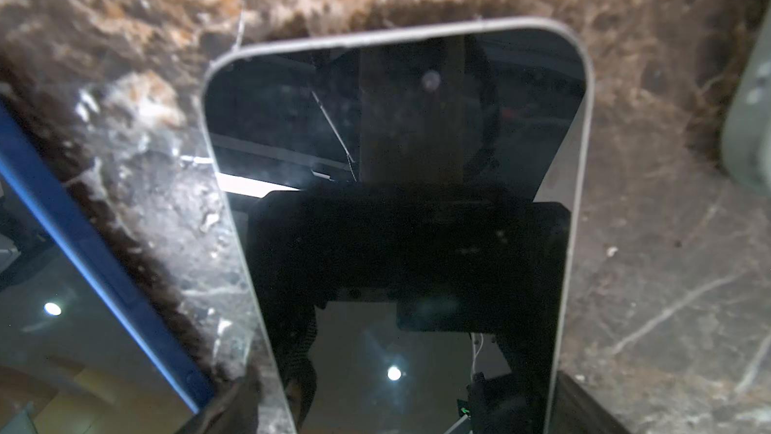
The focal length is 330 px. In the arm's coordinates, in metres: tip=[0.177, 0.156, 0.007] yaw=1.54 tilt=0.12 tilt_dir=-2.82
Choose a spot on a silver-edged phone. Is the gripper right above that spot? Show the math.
Silver-edged phone: pixel (389, 178)
Spot straight below the gripper: (397, 391)
Offset right in the picture ≈ -0.002 m
Offset up in the picture ≈ 0.060 m
Picture right, in the arm's axes = (cos(yaw), sin(yaw)) = (cos(1.54), sin(1.54)) = (0.031, 1.000)
Picture up, in the arm's axes = (-sin(yaw), cos(yaw)) = (-1.000, 0.031)
Move = offset right * picture right + offset up * picture up = -0.002 * (0.031, 1.000) + 0.060 * (-1.000, 0.031) = (-0.060, 0.000) m
Goal = tip + move = (0.177, 0.156) + (-0.060, 0.000) = (0.117, 0.156) m
Distance to move = sqrt((-0.060)^2 + 0.000^2) = 0.060 m
Lined up (within 0.02 m)? 0.060 >= 0.02, so no
